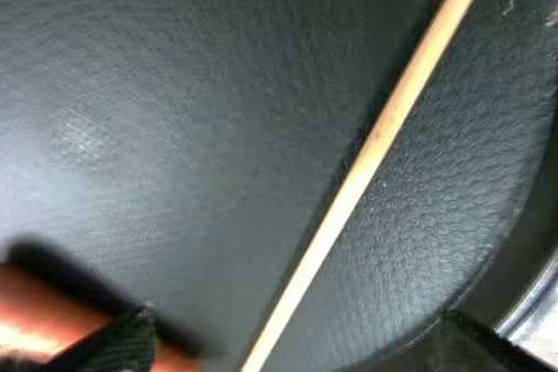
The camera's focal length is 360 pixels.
I need the offset from my fingertips to the thin wooden stick at column 366, row 165 along my own left/right, up/down and forward/back axes. Use inches. Answer in JSON. Use signs: + is left and up and forward. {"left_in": -1.0, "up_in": 1.0, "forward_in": 2.1}
